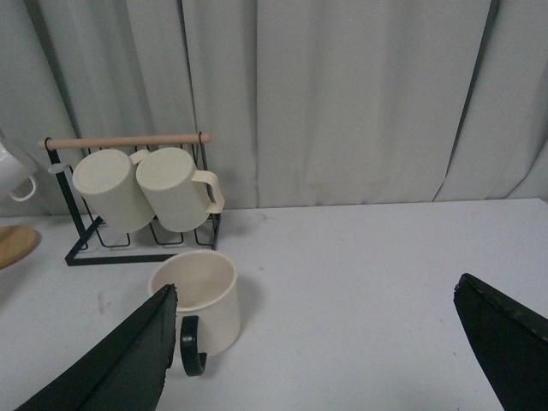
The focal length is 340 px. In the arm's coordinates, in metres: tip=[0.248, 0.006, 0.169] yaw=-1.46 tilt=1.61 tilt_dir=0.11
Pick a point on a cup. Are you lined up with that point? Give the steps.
Cup: at (202, 274)
Where the gripper would land if it went straight down: below the picture
Error right in the picture ~ -0.101 m
Error up in the picture ~ 0.246 m
Picture right, in the arm's axes = (cos(yaw), sin(yaw)) = (cos(-1.46), sin(-1.46)) = (0.111, -0.994)
Picture up, in the arm's axes = (-sin(yaw), cos(yaw)) = (0.994, 0.111)
Move = error right * picture right + error up * picture up = -0.101 * (0.111, -0.994) + 0.246 * (0.994, 0.111) = (0.233, 0.128) m
New position = tip + move = (0.248, 0.006) + (0.233, 0.128) = (0.481, 0.134) m
Distance to move = sqrt(0.233**2 + 0.128**2) = 0.266 m
Lined up (within 0.02 m)? 0.266 >= 0.02, so no
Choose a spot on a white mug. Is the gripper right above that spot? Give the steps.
White mug: at (104, 177)
Where the gripper would land if it went straight down: below the picture
Error right in the picture ~ -0.226 m
Error up in the picture ~ 0.314 m
Picture right, in the arm's axes = (cos(yaw), sin(yaw)) = (cos(-1.46), sin(-1.46)) = (0.111, -0.994)
Picture up, in the arm's axes = (-sin(yaw), cos(yaw)) = (0.994, 0.111)
Move = error right * picture right + error up * picture up = -0.226 * (0.111, -0.994) + 0.314 * (0.994, 0.111) = (0.287, 0.259) m
New position = tip + move = (0.248, 0.006) + (0.287, 0.259) = (0.535, 0.265) m
Distance to move = sqrt(0.287**2 + 0.259**2) = 0.387 m
Lined up (within 0.02 m)? 0.387 >= 0.02, so no
